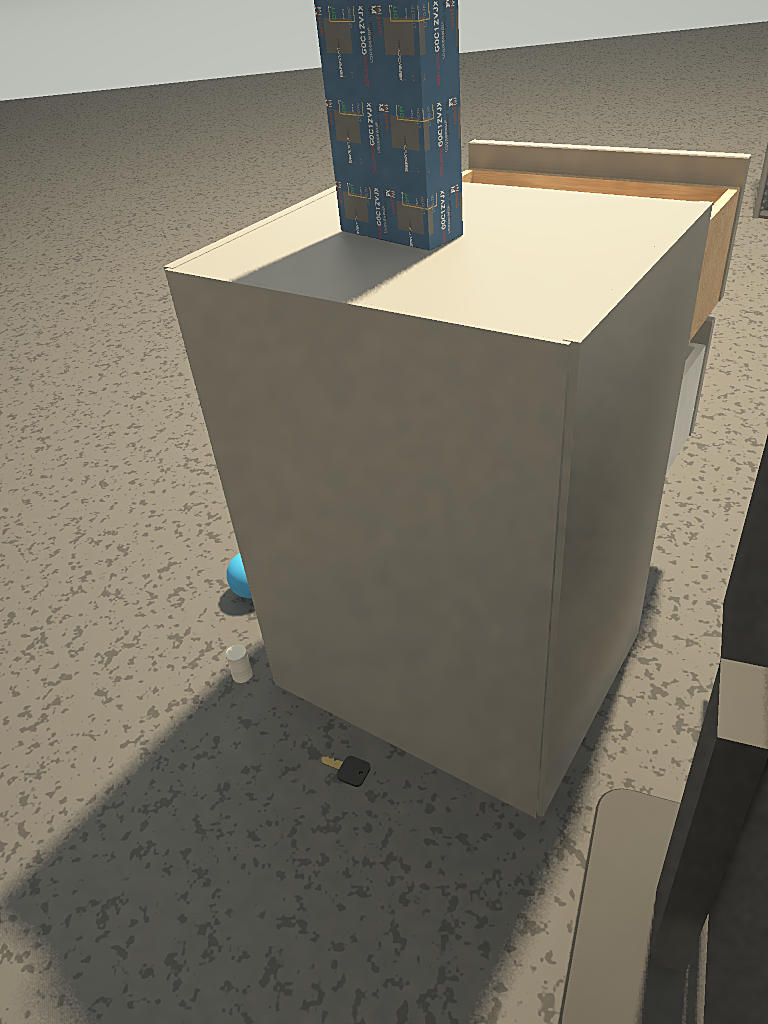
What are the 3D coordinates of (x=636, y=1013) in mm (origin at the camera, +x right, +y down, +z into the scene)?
(176, 350, 528)

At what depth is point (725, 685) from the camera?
41.3 centimetres

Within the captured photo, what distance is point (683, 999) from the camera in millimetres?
532

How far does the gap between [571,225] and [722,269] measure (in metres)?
0.272

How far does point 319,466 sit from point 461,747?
0.286m

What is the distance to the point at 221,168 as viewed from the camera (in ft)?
8.671

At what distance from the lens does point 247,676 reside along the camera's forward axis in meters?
0.804

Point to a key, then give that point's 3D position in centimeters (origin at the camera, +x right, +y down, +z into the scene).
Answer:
(349, 769), at (-3.2, 24.1, 70.8)

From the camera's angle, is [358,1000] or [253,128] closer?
[358,1000]

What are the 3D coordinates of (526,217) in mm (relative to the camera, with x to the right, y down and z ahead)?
(104, -214, 550)

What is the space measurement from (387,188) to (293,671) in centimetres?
46.3

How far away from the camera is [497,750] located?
2.074ft

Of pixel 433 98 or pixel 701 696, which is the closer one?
pixel 433 98

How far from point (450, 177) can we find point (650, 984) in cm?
57.8

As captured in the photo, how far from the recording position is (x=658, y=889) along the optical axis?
57.4 centimetres

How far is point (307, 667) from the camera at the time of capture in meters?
0.738

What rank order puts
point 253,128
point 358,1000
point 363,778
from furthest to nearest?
point 253,128
point 363,778
point 358,1000

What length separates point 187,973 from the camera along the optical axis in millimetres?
582
